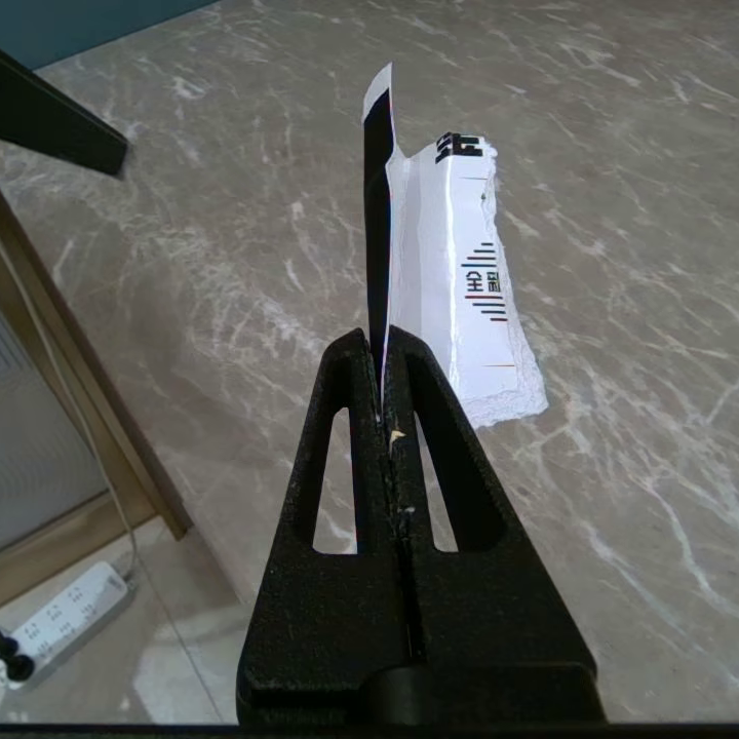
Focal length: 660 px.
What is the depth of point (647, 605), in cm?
18.8
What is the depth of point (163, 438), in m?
0.250
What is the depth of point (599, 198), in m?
0.312
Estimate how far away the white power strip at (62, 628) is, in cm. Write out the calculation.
Real span ≈ 8.7 cm
Edge pixels: (43, 606), (77, 646)
Apparent span = √((77 - 43)² + (646 - 606)²) = 52 px
Distance = focal length · real span / apparent span = 660 · 8.7 / 52 = 110.4 cm
